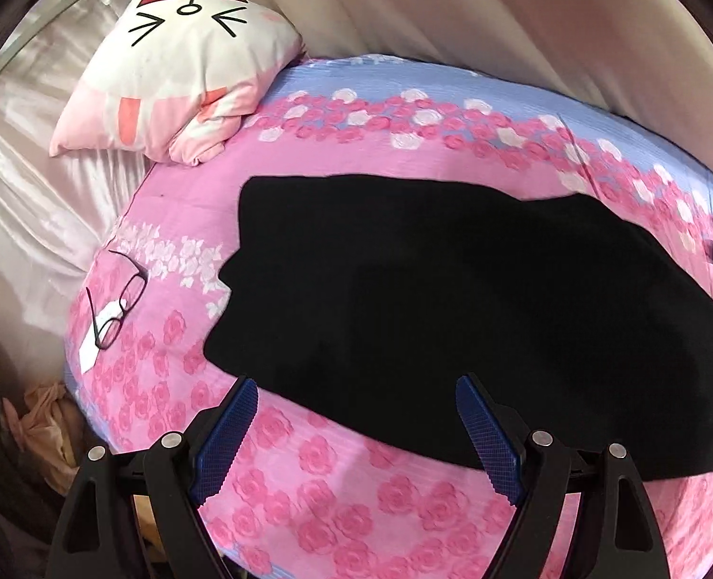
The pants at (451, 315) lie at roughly 207 millimetres from the camera.
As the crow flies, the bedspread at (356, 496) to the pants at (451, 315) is 153 millimetres.
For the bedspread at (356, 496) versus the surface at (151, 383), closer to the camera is the bedspread at (356, 496).
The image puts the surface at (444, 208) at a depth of 235 millimetres.
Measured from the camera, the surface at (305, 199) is 270 millimetres away.
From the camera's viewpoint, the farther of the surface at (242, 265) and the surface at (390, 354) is the surface at (242, 265).
